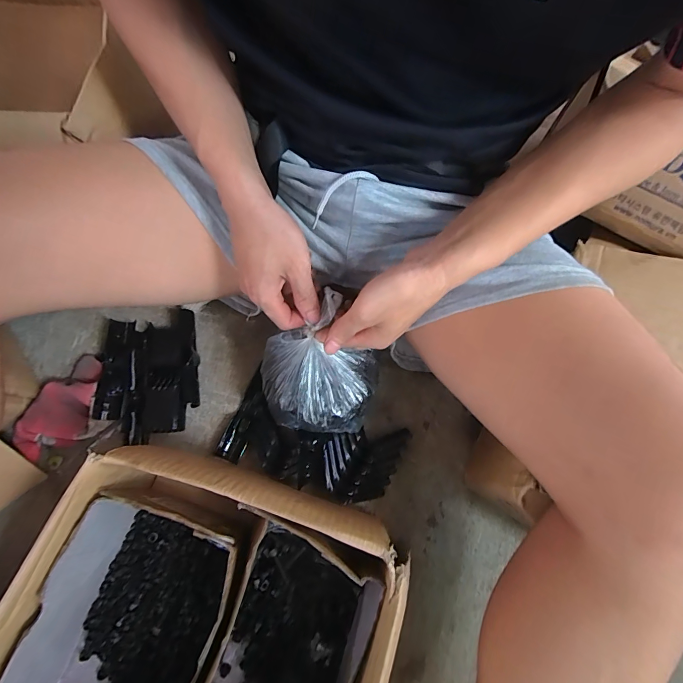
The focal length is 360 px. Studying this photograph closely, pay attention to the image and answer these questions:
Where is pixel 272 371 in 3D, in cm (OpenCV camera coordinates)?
(-7.8, 3.4, 41.3)

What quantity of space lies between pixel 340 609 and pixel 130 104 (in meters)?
0.574

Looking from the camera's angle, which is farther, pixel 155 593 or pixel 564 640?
pixel 155 593

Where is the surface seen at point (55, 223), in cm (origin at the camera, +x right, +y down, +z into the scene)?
(-23.9, -9.8, 30.2)

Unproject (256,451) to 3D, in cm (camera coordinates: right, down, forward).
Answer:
(-10.5, 13.5, 44.5)

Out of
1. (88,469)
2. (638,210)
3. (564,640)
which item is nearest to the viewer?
(564,640)

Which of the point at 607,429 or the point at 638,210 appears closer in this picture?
the point at 607,429

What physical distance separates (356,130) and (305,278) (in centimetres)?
13.3

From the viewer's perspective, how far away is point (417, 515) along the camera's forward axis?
0.440 metres

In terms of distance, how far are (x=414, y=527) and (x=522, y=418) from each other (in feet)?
0.700

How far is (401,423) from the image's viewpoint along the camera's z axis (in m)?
0.469

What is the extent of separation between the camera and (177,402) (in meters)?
0.449

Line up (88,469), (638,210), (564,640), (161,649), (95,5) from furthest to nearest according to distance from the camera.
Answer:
(95,5) → (638,210) → (161,649) → (88,469) → (564,640)

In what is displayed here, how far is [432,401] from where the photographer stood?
0.486m

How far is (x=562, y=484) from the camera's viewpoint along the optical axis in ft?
0.937

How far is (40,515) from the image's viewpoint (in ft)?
1.403

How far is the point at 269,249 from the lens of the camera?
0.319 m

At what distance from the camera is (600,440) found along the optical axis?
26.8 cm

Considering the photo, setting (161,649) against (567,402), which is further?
(161,649)

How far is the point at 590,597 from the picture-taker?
10.22 inches

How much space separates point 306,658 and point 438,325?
0.368 m

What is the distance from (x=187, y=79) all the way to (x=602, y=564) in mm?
482

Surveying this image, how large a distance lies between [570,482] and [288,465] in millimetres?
279
